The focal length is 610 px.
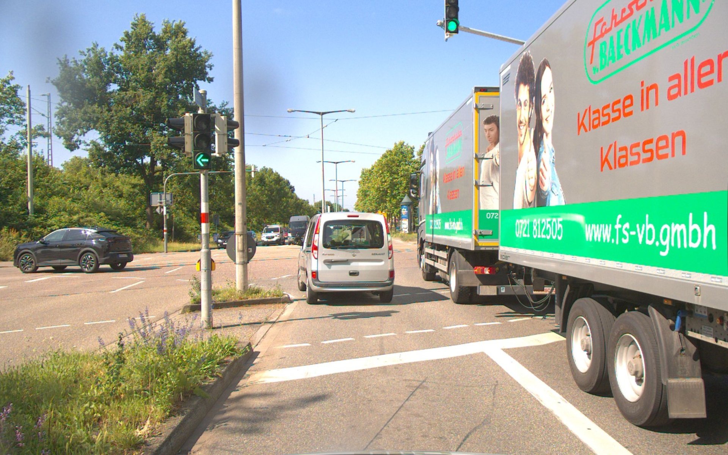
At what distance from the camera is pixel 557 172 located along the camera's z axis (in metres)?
6.41

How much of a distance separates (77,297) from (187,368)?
10798 mm

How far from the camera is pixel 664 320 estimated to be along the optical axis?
180 inches

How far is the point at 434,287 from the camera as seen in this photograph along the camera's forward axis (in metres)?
15.3

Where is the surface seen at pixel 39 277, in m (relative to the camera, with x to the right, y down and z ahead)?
(-11.76, 1.82, 21.79)

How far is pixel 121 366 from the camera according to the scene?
18.3 ft

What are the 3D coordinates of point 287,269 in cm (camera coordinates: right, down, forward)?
(-305, 159, 2271)

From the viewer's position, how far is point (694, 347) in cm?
415

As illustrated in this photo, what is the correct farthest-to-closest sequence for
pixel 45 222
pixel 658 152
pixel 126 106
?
pixel 126 106, pixel 45 222, pixel 658 152

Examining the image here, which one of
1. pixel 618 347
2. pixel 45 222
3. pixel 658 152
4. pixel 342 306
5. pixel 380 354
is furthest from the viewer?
pixel 45 222

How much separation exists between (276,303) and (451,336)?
4.77m

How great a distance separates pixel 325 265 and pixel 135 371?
6274 millimetres

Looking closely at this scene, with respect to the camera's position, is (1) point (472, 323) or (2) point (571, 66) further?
(1) point (472, 323)

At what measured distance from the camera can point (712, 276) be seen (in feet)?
12.5

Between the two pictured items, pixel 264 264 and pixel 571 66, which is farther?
pixel 264 264

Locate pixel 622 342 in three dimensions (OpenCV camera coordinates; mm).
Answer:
(2179, 977, 5290)

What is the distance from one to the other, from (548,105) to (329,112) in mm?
42604

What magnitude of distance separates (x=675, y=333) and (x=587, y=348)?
153cm

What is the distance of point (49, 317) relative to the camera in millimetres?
11637

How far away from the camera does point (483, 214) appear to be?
10119 mm

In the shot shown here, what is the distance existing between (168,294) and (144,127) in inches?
2140

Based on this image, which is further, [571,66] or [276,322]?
[276,322]

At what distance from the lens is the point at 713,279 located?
3793 mm
